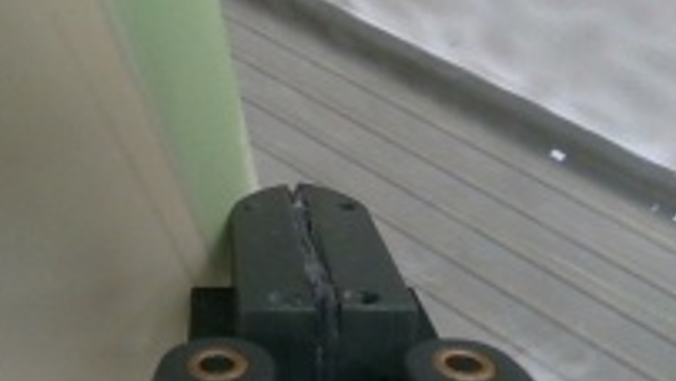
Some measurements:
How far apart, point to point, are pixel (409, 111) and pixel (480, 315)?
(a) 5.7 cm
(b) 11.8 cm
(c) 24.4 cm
a
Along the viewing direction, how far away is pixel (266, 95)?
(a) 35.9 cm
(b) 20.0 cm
b
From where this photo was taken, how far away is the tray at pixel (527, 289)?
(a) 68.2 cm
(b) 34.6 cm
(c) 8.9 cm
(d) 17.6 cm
d
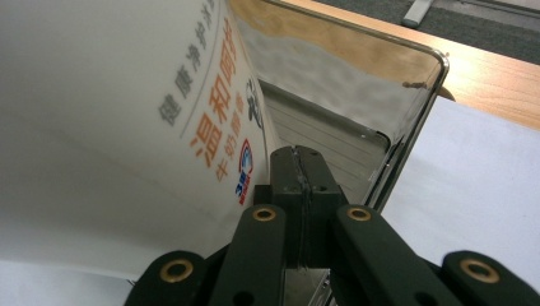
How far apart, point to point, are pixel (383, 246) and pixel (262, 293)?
2.8 cm
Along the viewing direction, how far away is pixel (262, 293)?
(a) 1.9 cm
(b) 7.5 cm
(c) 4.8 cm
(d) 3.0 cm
c
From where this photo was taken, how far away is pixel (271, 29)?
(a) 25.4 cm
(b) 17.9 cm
b
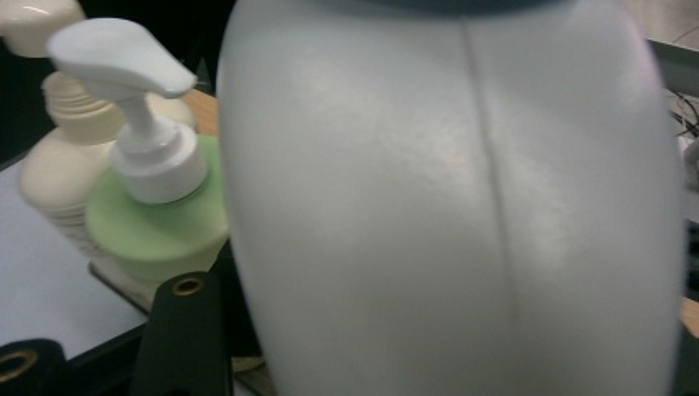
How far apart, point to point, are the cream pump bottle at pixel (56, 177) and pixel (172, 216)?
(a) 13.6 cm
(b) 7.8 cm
b
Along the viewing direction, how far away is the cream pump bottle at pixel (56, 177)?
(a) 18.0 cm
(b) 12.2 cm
a
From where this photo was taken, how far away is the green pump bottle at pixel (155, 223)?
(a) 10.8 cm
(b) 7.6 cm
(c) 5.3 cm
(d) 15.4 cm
d
